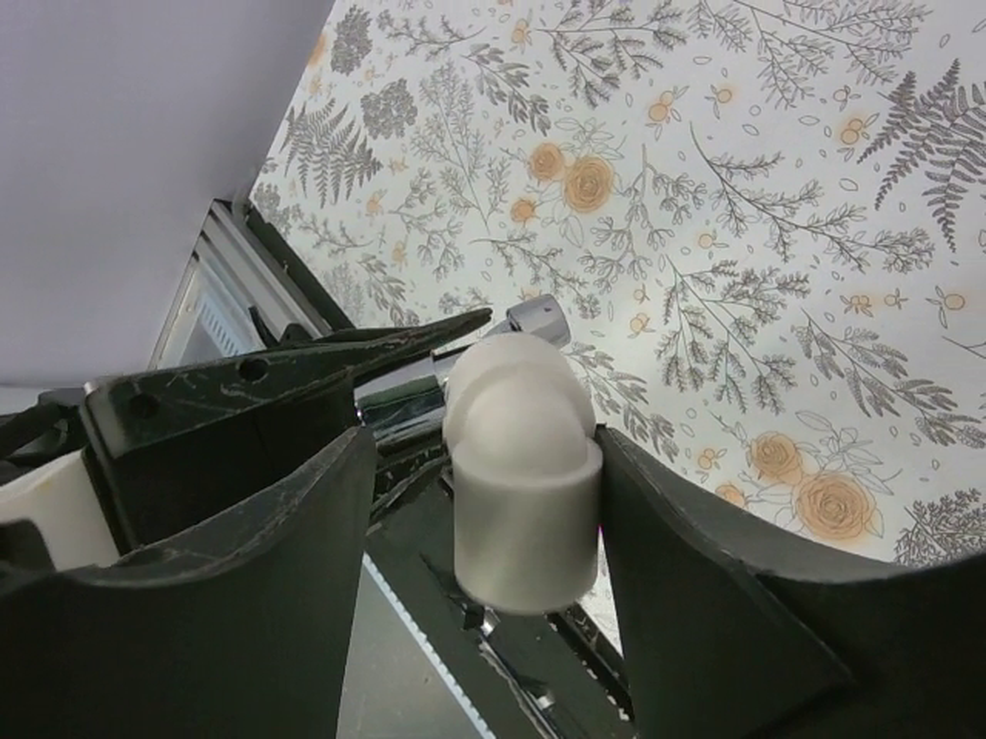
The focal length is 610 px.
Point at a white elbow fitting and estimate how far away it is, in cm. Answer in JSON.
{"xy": [526, 453], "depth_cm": 13.1}
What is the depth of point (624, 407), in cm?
41.8
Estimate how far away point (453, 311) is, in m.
0.504
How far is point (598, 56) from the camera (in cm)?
42.2
